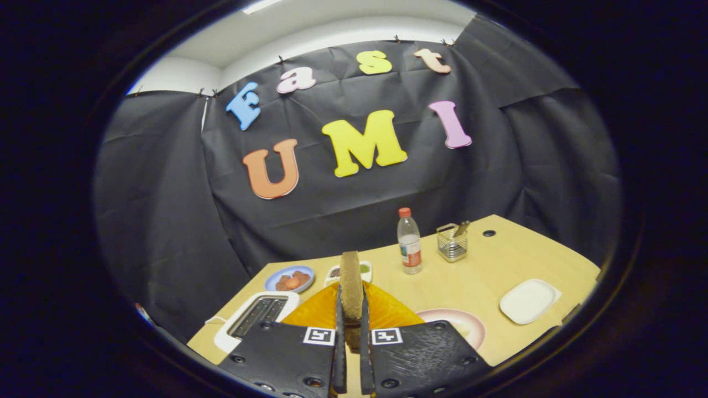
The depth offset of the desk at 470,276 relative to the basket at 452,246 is -10.9 centimeters.
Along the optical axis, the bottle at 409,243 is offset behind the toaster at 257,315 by 25.9 centimeters.
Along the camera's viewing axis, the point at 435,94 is 74.0 centimeters out.
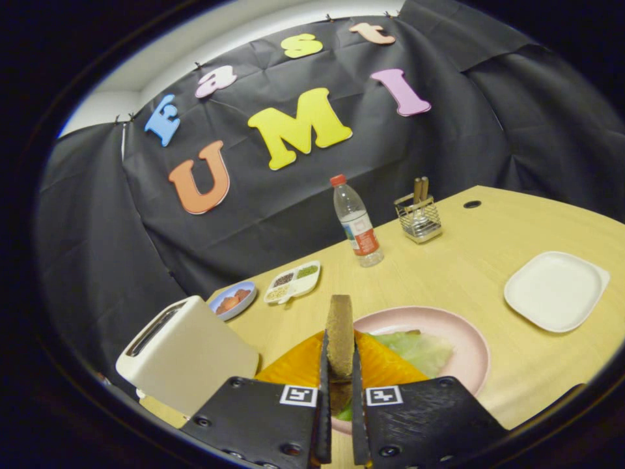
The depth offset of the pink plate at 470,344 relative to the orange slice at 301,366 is 4.9 centimeters.
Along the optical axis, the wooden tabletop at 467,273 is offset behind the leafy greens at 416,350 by 10.3 centimeters.
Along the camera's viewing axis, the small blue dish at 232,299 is 55.3 centimeters out.
